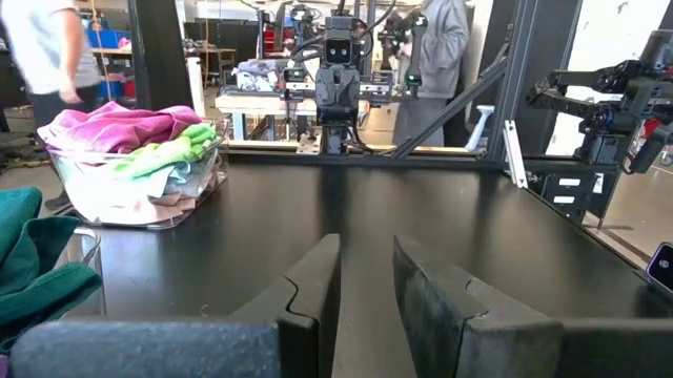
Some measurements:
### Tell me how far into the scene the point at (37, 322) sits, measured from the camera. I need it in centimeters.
18.8 cm

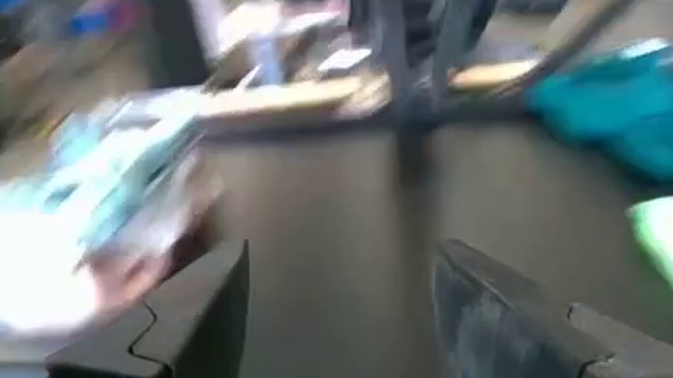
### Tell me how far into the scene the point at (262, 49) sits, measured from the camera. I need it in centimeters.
178.6 cm

